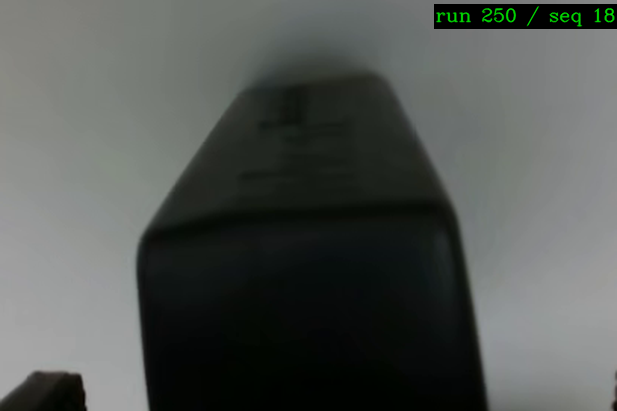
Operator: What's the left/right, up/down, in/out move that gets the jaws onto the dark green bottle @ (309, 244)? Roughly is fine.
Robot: Left: 5mm, then up: 35mm, then back: 23mm
